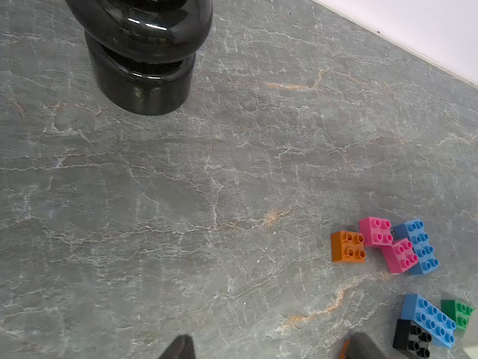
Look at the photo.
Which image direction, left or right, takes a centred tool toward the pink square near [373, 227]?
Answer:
right
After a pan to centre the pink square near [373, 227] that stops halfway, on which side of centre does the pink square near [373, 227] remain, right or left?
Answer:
right
